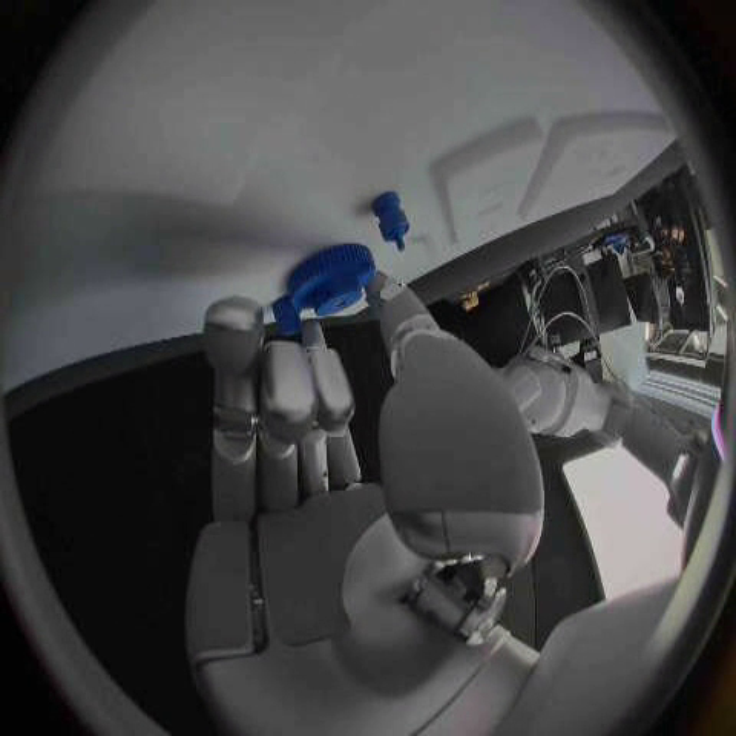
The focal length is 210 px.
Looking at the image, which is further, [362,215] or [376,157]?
[362,215]

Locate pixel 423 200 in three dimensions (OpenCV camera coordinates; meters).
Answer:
(0.033, -0.071, 0.092)

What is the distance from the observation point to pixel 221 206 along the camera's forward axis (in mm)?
50

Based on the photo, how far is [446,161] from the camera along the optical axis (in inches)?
2.61

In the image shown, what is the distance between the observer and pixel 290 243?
8.7 centimetres

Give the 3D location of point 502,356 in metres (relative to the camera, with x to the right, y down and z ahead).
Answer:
(1.672, -0.100, 2.111)

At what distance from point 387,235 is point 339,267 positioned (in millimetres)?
33

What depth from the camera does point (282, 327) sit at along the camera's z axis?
141mm

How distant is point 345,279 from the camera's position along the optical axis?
11.9cm

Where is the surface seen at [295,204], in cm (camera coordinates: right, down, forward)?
(-2.5, -4.9, 6.6)

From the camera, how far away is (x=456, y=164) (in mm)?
66

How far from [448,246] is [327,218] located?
13.5 centimetres

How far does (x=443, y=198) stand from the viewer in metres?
0.093

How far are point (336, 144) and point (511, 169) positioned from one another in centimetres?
8.6

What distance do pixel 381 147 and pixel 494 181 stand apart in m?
0.067

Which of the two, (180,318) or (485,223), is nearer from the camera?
(180,318)

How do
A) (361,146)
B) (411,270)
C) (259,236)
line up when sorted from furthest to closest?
(411,270) > (259,236) > (361,146)

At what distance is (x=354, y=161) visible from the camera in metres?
0.058

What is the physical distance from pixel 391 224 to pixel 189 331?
0.449 feet

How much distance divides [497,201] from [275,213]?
129 mm

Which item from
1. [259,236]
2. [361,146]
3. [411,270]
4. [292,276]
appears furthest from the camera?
[411,270]

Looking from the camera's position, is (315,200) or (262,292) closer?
(315,200)

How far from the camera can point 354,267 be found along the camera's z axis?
4.48 inches
